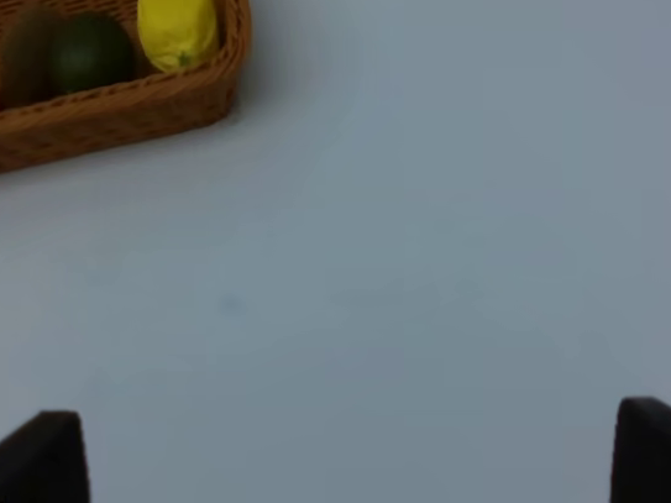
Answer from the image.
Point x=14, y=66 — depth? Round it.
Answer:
around 56 cm
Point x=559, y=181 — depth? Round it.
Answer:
around 47 cm
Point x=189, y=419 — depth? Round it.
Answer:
around 41 cm
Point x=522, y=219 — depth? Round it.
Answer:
around 46 cm
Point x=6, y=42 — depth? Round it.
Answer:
around 57 cm
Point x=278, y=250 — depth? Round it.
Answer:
around 47 cm
